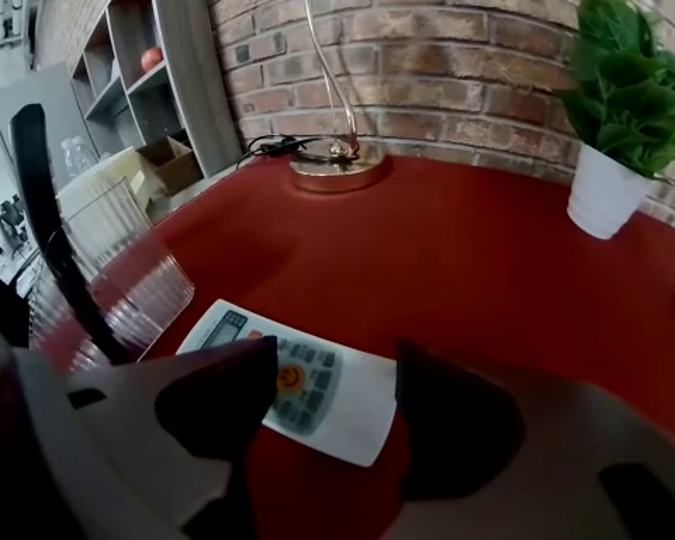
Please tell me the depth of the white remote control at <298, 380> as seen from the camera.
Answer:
4.4 inches
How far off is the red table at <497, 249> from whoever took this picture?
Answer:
7.1 inches
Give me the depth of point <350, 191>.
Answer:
10.5 inches
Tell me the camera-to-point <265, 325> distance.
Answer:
5.3 inches
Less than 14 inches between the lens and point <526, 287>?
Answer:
Yes
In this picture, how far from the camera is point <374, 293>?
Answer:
6.4 inches
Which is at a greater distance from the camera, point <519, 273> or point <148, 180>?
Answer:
Point <148, 180>
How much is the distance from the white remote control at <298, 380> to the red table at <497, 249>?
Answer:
8.1 inches
